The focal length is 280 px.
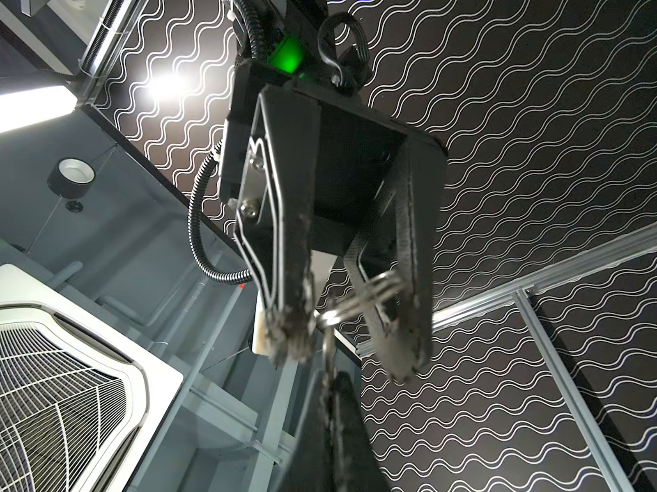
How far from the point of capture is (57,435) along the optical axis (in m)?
1.07

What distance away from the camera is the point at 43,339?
1136 millimetres

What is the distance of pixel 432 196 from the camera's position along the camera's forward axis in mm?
97

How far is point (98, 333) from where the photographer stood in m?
1.30

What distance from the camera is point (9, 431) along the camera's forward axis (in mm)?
989

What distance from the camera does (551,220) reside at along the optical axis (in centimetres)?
64.1

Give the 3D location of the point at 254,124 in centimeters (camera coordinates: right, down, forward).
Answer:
(-2.7, -4.2, 10.1)

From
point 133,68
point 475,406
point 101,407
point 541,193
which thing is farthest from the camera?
point 101,407

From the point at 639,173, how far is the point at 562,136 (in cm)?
19.9

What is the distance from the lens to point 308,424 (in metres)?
0.07

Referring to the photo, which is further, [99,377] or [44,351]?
[99,377]

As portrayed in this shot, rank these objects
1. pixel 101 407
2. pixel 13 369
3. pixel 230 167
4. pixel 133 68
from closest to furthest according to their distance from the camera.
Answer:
pixel 230 167 < pixel 133 68 < pixel 13 369 < pixel 101 407

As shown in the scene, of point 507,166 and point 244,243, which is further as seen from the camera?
point 507,166

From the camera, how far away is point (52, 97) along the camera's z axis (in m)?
0.49

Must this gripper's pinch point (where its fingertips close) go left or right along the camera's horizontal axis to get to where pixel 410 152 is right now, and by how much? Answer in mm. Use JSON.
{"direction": "right", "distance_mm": 30}

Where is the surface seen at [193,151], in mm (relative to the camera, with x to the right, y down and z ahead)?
(-314, -209, 640)

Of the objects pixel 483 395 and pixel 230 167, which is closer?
pixel 230 167

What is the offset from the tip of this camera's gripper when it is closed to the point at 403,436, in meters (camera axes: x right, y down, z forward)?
(0.199, 0.424, 0.656)

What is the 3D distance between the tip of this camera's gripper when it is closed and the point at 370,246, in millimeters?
58

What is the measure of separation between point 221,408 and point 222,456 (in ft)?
1.36

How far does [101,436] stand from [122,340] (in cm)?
35.6

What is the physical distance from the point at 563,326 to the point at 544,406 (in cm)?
18.3

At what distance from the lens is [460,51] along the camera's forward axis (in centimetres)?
46.5

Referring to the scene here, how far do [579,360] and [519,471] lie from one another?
25.0 cm

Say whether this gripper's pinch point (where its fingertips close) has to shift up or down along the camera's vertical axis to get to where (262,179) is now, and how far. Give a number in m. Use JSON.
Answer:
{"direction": "up", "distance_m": 0.071}

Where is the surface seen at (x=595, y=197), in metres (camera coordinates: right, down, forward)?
(0.600, -0.103, 0.596)

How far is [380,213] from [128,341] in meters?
1.65
